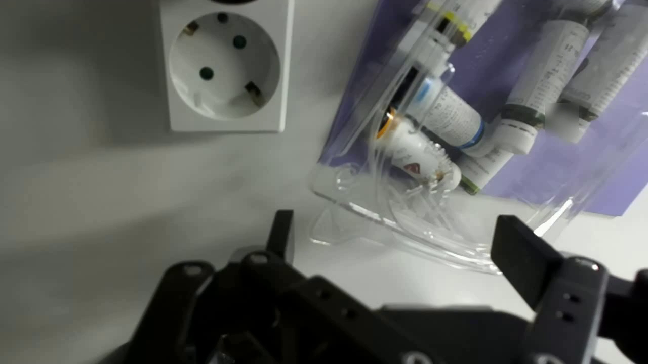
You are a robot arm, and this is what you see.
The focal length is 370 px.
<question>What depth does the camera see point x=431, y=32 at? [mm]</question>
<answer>152 millimetres</answer>
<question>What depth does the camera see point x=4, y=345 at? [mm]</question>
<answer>215 millimetres</answer>
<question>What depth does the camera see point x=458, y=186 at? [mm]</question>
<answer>266 millimetres</answer>
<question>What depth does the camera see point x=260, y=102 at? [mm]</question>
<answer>153 millimetres</answer>
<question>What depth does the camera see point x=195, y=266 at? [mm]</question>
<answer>108 millimetres</answer>
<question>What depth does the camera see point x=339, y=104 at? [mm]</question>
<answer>204 millimetres</answer>
